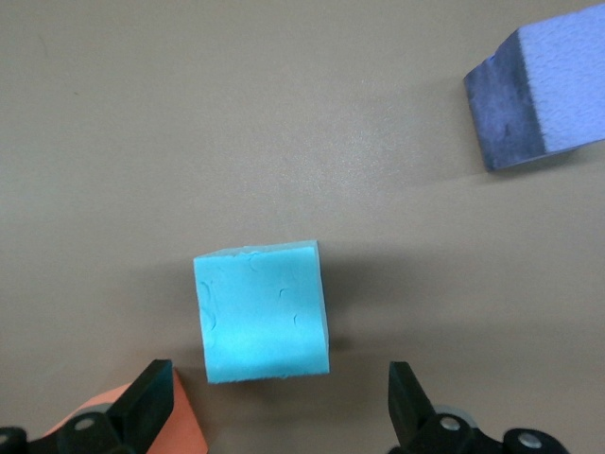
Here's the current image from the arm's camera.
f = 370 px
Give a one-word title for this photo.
Blocks
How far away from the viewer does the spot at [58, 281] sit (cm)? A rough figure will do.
The spot at [58, 281] sits about 23 cm away.
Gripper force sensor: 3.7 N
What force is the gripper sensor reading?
3.7 N
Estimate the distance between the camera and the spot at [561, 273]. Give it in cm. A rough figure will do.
The depth is 22 cm.
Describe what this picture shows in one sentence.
Light blue, darker blue and orange foam-like blocks sit on a plain grayish surface, with two black gripper fingers at the bottom edge.
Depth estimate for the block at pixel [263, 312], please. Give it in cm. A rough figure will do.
It's about 17 cm away.
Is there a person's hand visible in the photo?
No, there is no hand in view.
